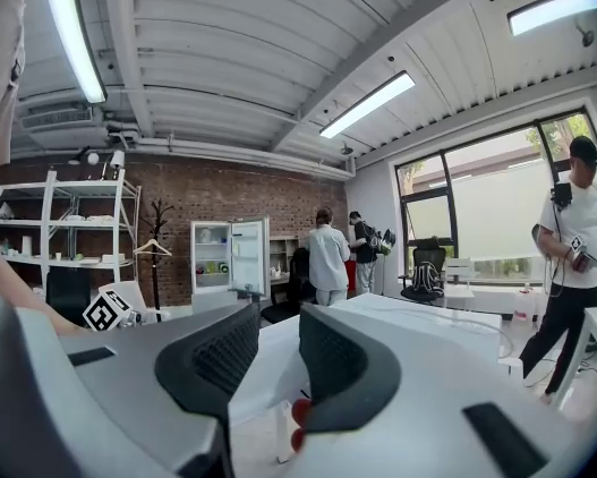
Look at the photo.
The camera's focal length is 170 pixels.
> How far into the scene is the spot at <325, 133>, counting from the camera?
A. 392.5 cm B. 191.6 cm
B.
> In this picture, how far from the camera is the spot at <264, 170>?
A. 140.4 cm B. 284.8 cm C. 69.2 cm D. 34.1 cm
B.
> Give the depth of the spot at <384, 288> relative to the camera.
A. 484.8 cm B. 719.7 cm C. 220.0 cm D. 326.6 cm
D.
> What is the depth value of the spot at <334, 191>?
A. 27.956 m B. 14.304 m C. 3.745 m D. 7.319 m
C.
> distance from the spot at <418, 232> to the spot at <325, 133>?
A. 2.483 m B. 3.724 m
A.
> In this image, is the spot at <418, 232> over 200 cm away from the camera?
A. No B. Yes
B.
